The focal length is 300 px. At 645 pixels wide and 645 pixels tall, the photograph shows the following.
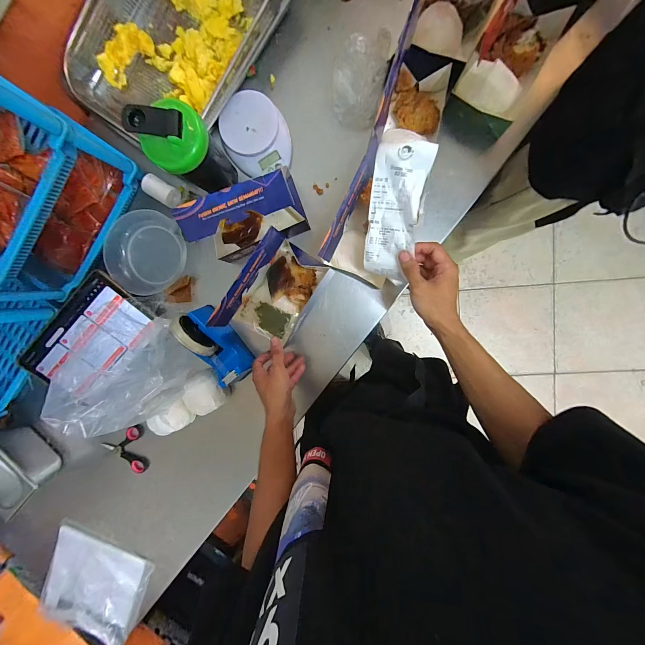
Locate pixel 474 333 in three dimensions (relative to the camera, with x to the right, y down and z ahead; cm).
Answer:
(68.6, 5.0, 134.1)

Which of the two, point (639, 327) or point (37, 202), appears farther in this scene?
point (639, 327)

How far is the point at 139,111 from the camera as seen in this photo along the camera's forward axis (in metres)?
0.38

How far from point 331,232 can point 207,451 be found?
26.32 inches

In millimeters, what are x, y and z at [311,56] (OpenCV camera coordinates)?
(-19, -482, 539)

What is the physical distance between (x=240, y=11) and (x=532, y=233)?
4.172 ft

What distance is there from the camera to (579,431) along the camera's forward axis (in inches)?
12.65

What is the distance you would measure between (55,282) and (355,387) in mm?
647

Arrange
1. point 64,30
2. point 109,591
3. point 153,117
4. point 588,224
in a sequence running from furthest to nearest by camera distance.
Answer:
1. point 588,224
2. point 109,591
3. point 64,30
4. point 153,117

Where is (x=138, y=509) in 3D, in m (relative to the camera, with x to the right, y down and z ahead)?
(-0.405, 0.411, 0.654)

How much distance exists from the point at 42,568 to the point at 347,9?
4.518 feet

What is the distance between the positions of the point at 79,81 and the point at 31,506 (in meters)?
0.92

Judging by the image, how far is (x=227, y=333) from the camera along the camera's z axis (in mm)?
581

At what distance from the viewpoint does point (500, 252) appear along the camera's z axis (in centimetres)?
129.2

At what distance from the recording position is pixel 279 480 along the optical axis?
43.5cm

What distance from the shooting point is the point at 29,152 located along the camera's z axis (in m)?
0.43

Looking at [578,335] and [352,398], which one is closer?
[352,398]

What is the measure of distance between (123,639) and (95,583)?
0.14 metres

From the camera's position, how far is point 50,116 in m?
0.39

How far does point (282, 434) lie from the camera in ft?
1.50

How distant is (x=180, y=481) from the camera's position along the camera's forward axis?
0.72 m

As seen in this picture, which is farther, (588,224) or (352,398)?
(588,224)

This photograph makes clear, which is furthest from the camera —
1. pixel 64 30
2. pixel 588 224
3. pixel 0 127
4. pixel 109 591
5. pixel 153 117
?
pixel 588 224
